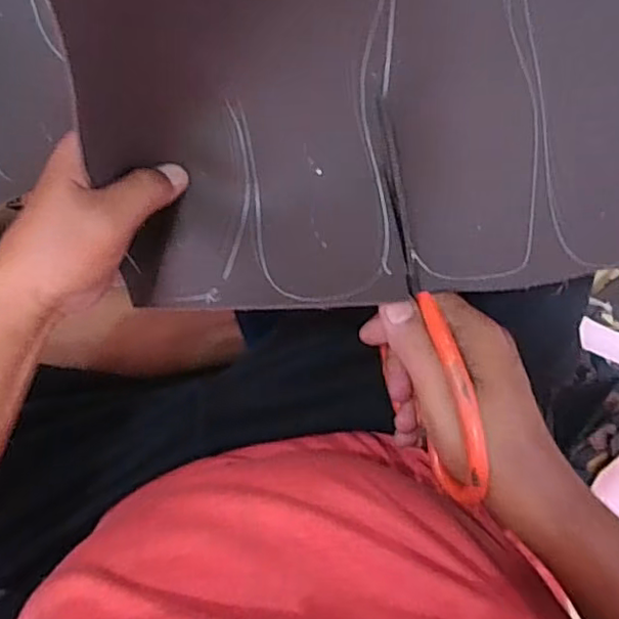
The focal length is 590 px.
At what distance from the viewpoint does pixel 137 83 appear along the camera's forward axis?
264 mm

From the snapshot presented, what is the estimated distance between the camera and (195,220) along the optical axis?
0.315 metres

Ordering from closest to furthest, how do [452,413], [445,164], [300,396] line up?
[452,413]
[445,164]
[300,396]

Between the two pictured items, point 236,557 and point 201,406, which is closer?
point 236,557

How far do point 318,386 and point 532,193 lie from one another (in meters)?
0.187

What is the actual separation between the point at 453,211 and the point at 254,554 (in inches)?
7.92

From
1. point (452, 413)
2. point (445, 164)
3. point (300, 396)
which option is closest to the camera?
point (452, 413)

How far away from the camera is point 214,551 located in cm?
30.0

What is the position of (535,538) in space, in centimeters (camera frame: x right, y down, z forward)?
(10.4, 10.1, 30.3)

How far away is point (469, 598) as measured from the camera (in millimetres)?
287

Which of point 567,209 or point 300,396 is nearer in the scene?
point 567,209

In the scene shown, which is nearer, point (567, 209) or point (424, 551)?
point (424, 551)

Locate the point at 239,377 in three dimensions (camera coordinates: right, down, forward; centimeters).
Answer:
(-4.9, 4.2, 42.6)

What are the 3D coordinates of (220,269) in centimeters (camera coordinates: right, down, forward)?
(-4.7, -2.3, 30.7)

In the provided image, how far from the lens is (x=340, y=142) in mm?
306

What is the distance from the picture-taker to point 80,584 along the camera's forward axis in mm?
313

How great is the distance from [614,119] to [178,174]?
257 mm

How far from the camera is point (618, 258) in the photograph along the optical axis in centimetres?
36.7

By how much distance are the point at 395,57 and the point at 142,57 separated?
13.1 centimetres

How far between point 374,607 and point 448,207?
0.642 feet

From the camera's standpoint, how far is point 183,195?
318mm

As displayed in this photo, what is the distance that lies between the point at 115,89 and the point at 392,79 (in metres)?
0.142

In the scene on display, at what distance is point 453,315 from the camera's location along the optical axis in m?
0.318
